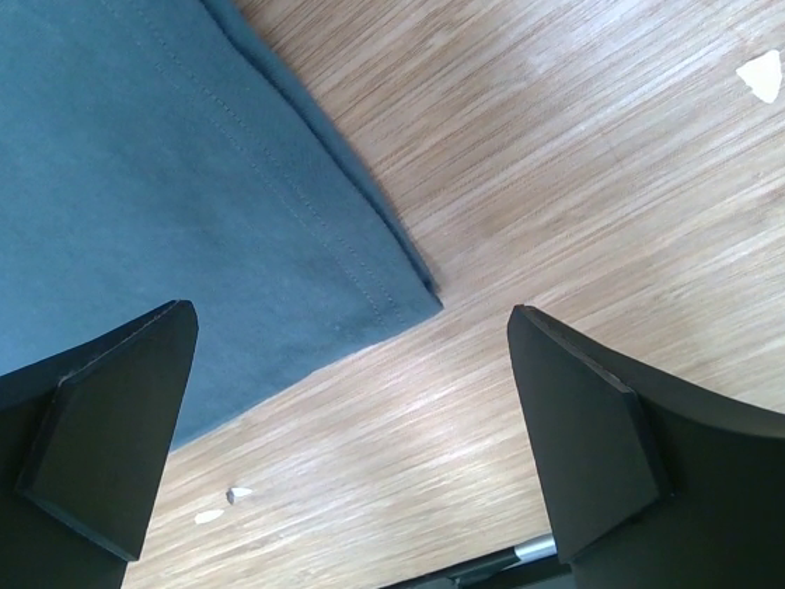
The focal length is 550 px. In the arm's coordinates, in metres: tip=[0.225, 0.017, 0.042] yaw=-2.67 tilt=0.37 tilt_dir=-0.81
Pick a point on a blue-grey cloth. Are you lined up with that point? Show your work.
Blue-grey cloth: at (118, 157)
Where the gripper would land: (360, 258)
Gap right in the image ≈ -0.074 m
Gap up in the image ≈ 0.032 m
Image right, in the arm's axes = (cos(yaw), sin(yaw)) = (cos(-2.67), sin(-2.67)) = (-0.891, -0.454)
Image up, in the arm's axes = (-sin(yaw), cos(yaw)) = (0.454, -0.891)
Move = gap right × image right + gap up × image up = -0.074 × (-0.891, -0.454) + 0.032 × (0.454, -0.891) = (0.080, 0.005) m
New position = tip + move = (0.225, 0.017) + (0.080, 0.005) = (0.305, 0.022) m
Distance to move = √(0.080² + 0.005²) = 0.080 m
Lined up (within 0.02 m)? 0.080 ≥ 0.02, so no
